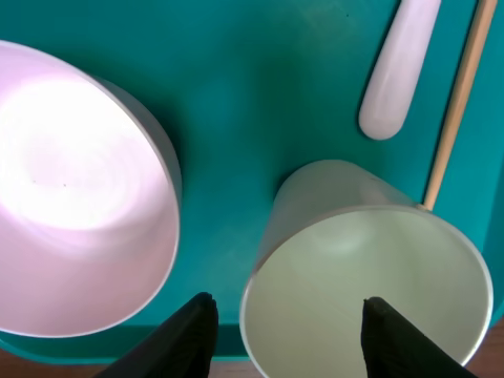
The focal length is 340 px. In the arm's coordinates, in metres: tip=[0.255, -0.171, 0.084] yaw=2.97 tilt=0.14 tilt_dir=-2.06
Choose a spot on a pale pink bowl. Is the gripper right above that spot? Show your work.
Pale pink bowl: pixel (66, 171)
Going straight down, the gripper lands at: (281, 200)
Offset right in the image ≈ -0.107 m
Offset up in the image ≈ 0.016 m
Image right, in the arm's axes = (cos(yaw), sin(yaw)) = (cos(2.97), sin(2.97)) = (-0.985, 0.171)
Image up, in the arm's axes = (-sin(yaw), cos(yaw)) = (-0.171, -0.985)
Move = offset right · image right + offset up · image up = -0.107 · (-0.985, 0.171) + 0.016 · (-0.171, -0.985) = (0.103, -0.034) m
New position = tip + move = (0.255, -0.171) + (0.103, -0.034) = (0.358, -0.205) m
Length of the move = √(0.103² + (-0.034)²) = 0.108 m
Lined up (within 0.02 m)? 0.108 ≥ 0.02, so no
